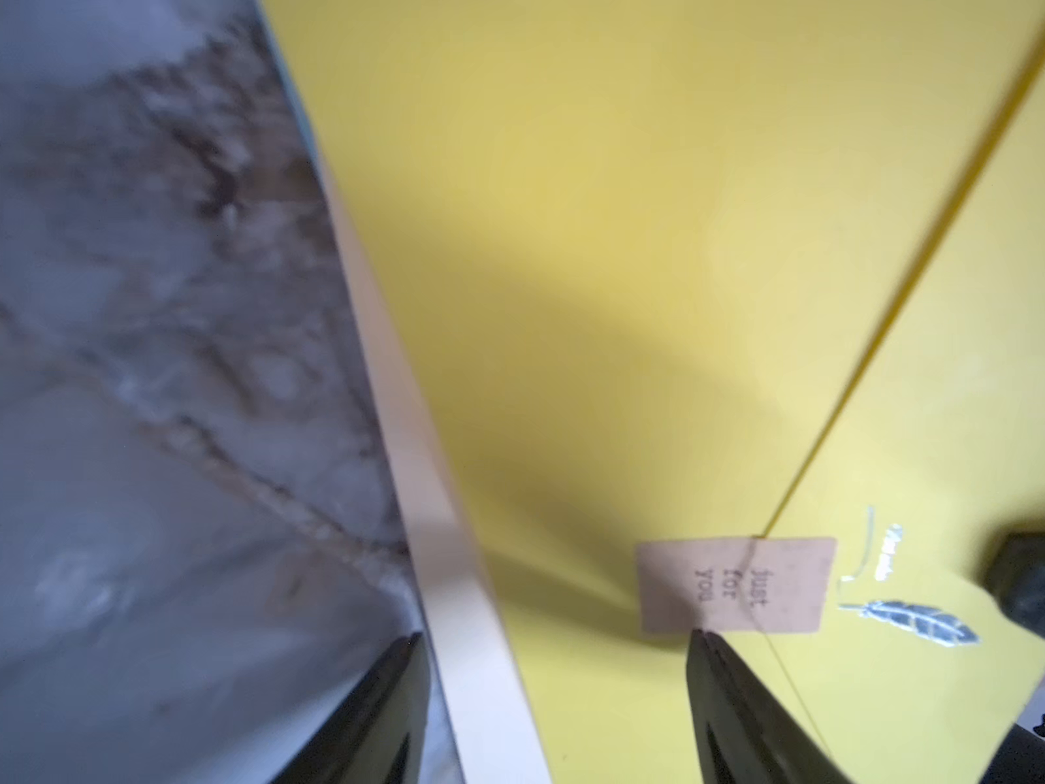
Sweeping a vertical line from the image's left edge toward its right, would it reach the silver feather seen at 927,622 before the brown tag seen at 739,583?
no

Suppose the image is cut down the middle and the two halves trade places. Would the brown tag seen at 739,583 then sit in the left-hand half?
yes

